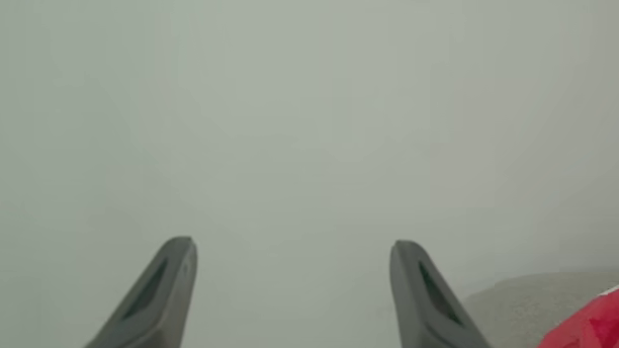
Prompt: How much more distant than pixel (409, 17) is pixel (47, 237)?
Options: 9 cm | 18 cm
Response: 18 cm

Prompt: Give me the range from the camera to pixel (389, 207).
Options: 229 cm | 61 cm | 441 cm | 118 cm
Response: 61 cm

Prompt: Please give distance of pixel (107, 136) from pixel (59, 112).
Options: 2 cm | 1 cm | 7 cm | 3 cm
Response: 7 cm

Prompt: Kindly provide the distance between pixel (47, 237) and pixel (68, 225).
Options: 7 cm | 3 cm | 11 cm | 5 cm
Response: 5 cm

Prompt: In this photo, does pixel (337, 44) lie less than 80 cm from the point the shot was taken from?
Options: Yes | No
Response: Yes

Prompt: Estimate the true distance between pixel (409, 17) and pixel (389, 207).
Options: 22 cm | 44 cm
Response: 22 cm

Prompt: Tell me the distance between the camera and pixel (107, 136).
Options: 99 cm | 42 cm | 28 cm | 65 cm
Response: 65 cm

